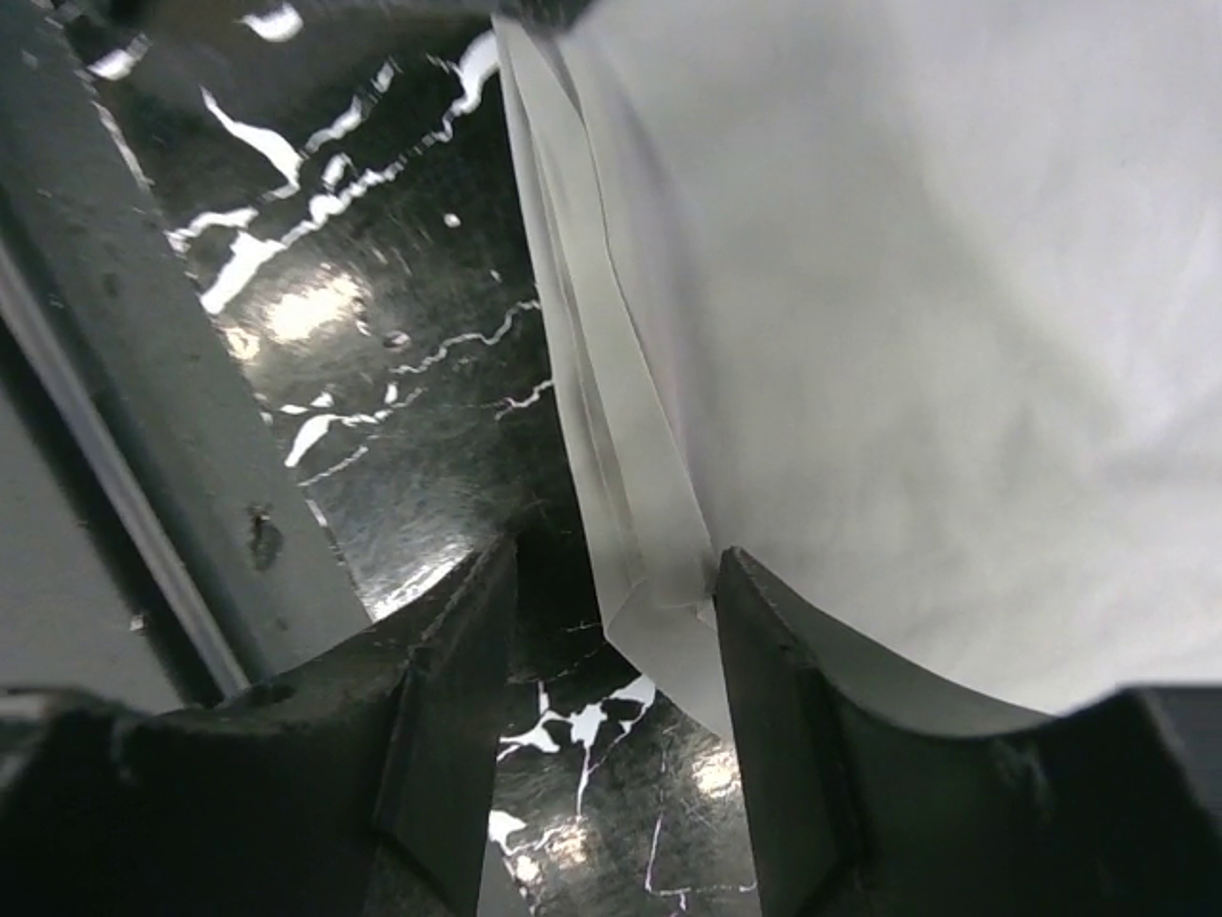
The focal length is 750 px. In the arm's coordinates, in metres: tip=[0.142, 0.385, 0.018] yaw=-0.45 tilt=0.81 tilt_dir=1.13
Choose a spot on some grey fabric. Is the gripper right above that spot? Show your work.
Grey fabric: at (881, 256)
Going straight down, the gripper lands at: (610, 559)
Gap right in the image ~ 0.054 m
Gap up in the image ~ 0.061 m
Image right, in the arm's axes = (cos(yaw), sin(yaw)) = (cos(-0.45), sin(-0.45)) = (0.900, -0.435)
Image up, in the arm's axes = (-sin(yaw), cos(yaw)) = (0.435, 0.900)
Move = gap right * image right + gap up * image up = 0.054 * (0.900, -0.435) + 0.061 * (0.435, 0.900) = (0.075, 0.031) m
Goal = tip + move = (0.142, 0.385) + (0.075, 0.031) = (0.217, 0.416) m
Length of the move = sqrt(0.075**2 + 0.031**2) = 0.081 m
Lined up (within 0.02 m)? 0.081 >= 0.02, so no
